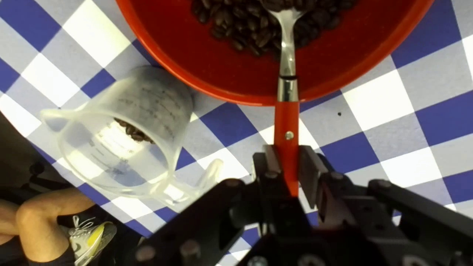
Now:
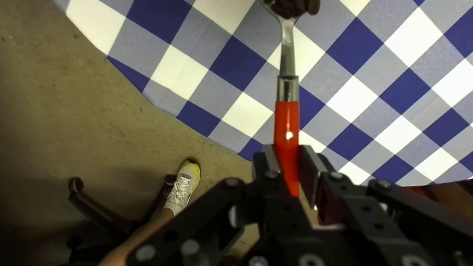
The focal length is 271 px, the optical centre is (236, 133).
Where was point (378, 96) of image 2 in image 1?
hidden
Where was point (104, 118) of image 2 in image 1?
hidden
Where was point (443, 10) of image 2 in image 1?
hidden
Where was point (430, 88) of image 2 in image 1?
hidden
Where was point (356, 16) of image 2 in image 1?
hidden
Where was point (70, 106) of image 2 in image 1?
hidden
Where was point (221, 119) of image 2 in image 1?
[109, 201]
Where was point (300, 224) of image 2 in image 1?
on the gripper
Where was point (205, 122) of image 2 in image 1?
[95, 198]
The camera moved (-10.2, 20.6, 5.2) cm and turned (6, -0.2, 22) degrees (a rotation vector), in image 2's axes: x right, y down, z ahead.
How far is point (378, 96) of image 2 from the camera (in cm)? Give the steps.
Same point in image 1: hidden, so can't triangulate
Estimated depth ≈ 30.6 cm
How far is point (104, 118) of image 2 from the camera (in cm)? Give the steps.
Same point in image 1: hidden, so can't triangulate
Estimated depth ≈ 111.0 cm
